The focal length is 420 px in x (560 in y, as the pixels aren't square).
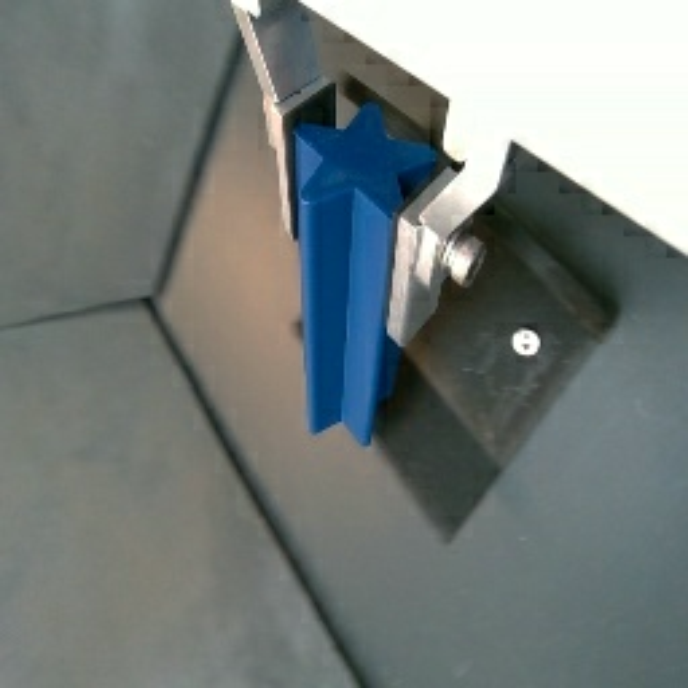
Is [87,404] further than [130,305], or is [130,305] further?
[130,305]

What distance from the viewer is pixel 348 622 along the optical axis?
0.281 meters

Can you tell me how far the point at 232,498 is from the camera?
1.037 feet

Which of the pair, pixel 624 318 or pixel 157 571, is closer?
pixel 624 318

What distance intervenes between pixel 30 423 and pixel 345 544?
0.275m

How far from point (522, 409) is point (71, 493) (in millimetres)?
327

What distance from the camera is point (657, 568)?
7.13 inches

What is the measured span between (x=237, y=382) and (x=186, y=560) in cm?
10.3

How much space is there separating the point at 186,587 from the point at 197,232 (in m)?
0.204

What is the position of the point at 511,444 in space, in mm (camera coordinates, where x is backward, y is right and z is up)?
(-206, 87, -37)

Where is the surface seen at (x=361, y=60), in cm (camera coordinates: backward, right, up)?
(-24.8, 1.5, 12.6)

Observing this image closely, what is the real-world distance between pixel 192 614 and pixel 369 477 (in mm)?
145

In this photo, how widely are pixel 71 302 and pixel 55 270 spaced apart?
2.5cm

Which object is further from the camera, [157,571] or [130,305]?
[130,305]

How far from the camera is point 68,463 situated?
1.091 feet

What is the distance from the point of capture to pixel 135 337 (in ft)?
1.229

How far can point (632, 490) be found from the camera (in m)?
0.184

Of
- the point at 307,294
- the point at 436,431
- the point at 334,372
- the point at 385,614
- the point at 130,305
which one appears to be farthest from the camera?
the point at 130,305

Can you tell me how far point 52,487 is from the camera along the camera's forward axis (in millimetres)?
326

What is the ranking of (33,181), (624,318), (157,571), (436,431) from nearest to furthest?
1. (624,318)
2. (436,431)
3. (157,571)
4. (33,181)

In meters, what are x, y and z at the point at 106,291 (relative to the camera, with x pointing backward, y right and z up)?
(-0.376, -0.208, 0.035)

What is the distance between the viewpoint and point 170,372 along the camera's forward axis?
36.0 centimetres

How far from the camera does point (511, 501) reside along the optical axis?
21.5 cm
